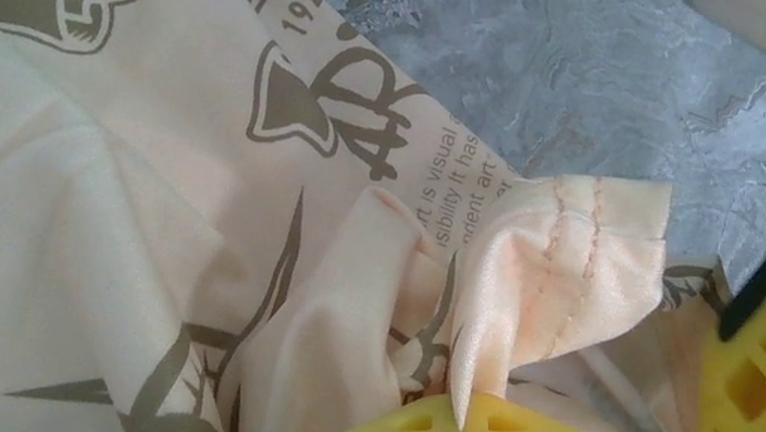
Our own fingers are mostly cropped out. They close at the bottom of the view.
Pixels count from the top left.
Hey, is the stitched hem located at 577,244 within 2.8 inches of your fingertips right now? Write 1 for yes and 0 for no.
1
